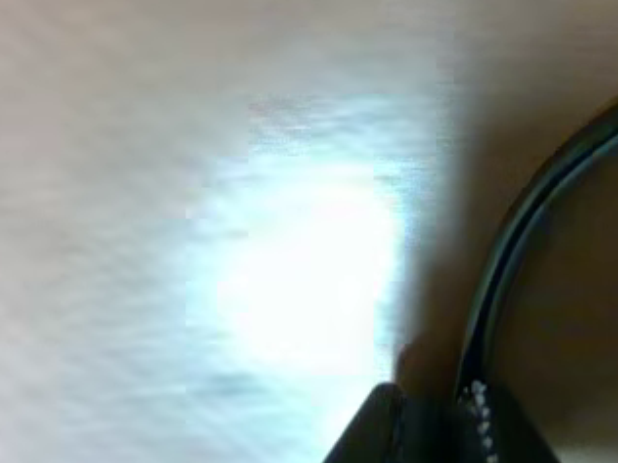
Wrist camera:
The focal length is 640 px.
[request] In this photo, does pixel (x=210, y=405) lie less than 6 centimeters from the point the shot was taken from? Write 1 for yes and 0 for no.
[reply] 0
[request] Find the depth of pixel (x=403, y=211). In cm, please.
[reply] Pixel (x=403, y=211) sits about 8.9 centimeters away.
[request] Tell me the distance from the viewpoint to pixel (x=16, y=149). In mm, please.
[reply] That's 109 millimeters.
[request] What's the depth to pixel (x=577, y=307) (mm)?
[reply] Close to 83 millimeters.
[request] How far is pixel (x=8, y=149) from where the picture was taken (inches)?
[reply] About 4.3 inches.
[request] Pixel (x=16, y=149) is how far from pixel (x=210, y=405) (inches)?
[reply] My estimate is 2.0 inches.
